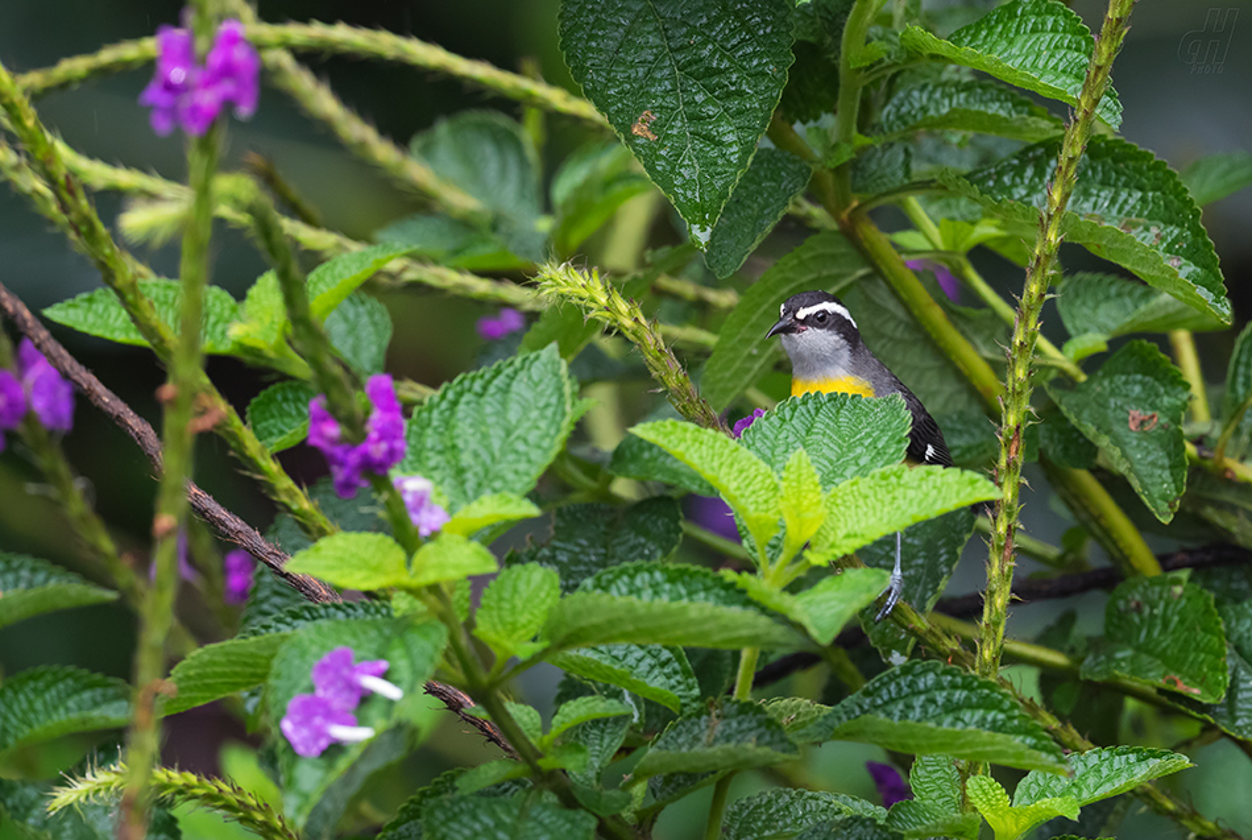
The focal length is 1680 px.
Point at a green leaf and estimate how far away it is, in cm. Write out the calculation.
Location: (1114, 214)
Endpoints: (940, 177), (1219, 267)
Apparent size = √((1219 - 940)² + (267 - 177)²) = 293 px
Real size ≈ 8.4 cm
Depth = focal length · real size / apparent size = 1680 · 8.4 / 293 = 48.2 cm
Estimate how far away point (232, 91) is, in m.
0.32
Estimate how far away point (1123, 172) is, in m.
0.49
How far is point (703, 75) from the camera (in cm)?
45.2
